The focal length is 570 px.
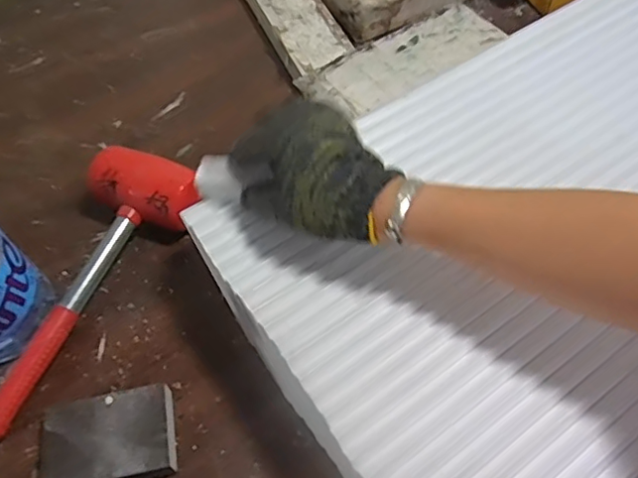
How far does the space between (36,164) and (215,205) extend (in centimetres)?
31.2

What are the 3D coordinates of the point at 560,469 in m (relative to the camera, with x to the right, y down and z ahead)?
(0.154, 0.147, 0.361)

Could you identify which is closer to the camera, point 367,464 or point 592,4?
point 367,464

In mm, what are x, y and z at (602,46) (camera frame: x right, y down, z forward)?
(330, -224, 644)

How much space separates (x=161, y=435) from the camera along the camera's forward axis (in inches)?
18.61

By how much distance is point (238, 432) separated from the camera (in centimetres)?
49.7

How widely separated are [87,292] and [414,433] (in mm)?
336

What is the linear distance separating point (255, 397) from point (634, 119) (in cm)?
53.5

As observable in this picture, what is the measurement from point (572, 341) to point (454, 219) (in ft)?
0.413

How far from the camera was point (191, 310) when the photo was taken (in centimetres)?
55.7

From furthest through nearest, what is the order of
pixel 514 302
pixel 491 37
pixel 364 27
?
pixel 364 27
pixel 491 37
pixel 514 302

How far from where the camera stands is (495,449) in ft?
1.221

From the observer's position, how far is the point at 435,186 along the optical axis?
38.6 cm

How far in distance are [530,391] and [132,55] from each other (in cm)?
64.1

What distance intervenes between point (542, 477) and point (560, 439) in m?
0.027

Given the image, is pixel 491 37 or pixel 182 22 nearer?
pixel 491 37

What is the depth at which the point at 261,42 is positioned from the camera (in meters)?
0.761

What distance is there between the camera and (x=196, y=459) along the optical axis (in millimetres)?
485

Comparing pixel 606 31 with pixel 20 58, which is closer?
pixel 606 31

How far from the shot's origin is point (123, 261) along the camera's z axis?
592 mm

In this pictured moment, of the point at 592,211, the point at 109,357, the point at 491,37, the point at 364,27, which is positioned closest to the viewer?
the point at 592,211

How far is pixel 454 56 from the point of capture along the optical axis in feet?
1.914

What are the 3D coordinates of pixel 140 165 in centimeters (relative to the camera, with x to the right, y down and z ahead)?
(-17.8, -7.4, 57.2)
